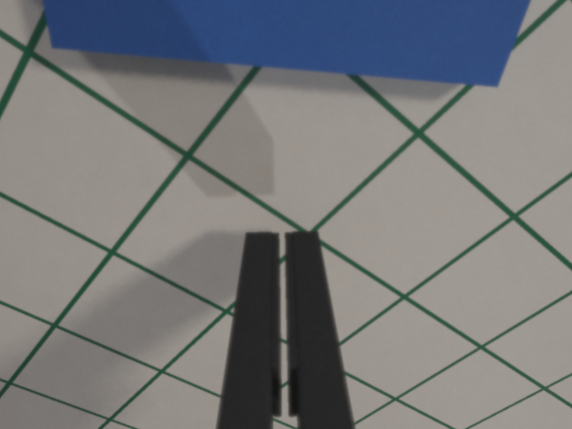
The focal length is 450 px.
What's the z-distance of the surface at <201, 271> from the camera?
=> 10.6 cm.
Estimate the distance from the camera to the surface at <119, 340>.
=> 11.9 cm.
What's the distance to the surface at <196, 419> from the camera position?
=> 14.2 cm.
Order the surface at <402, 177> and the surface at <167, 402> by distance to the camera: which is closest?
=> The surface at <402, 177>.
I'd like the distance from the camera to the surface at <484, 128>.
=> 8.6 cm.
Find the depth of the surface at <420, 425>.
=> 14.8 cm.
For the log: distance between the surface at <167, 402> and the surface at <420, 425>?
=> 8.2 cm.
